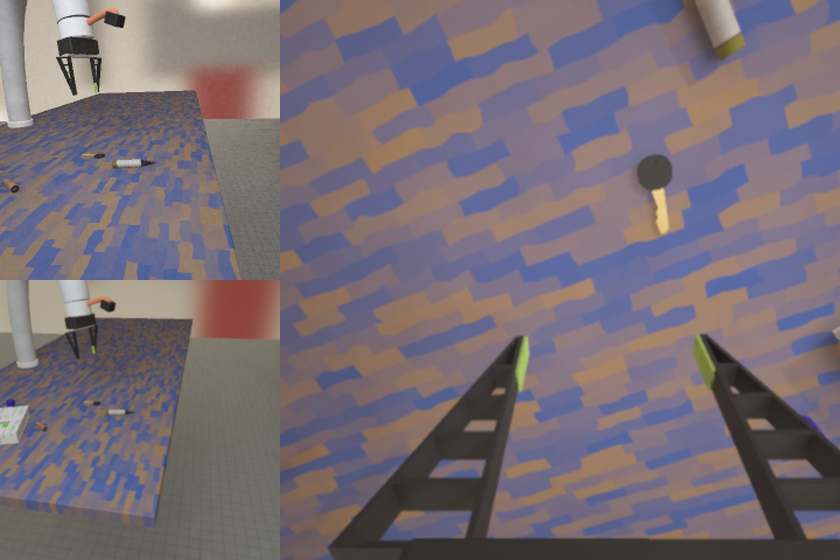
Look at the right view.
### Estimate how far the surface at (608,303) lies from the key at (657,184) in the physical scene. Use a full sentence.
A straight line from the key at (657,184) to the surface at (608,303) would be 9.8 cm long.

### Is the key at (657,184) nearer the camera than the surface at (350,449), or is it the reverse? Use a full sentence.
Checking the key at (657,184) against the surface at (350,449), the one with less depth is the key at (657,184).

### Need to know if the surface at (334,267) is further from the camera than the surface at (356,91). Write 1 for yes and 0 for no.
1

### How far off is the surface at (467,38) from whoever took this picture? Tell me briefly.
The camera depth at the surface at (467,38) is 23.8 cm.

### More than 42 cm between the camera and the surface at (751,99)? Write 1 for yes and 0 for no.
0

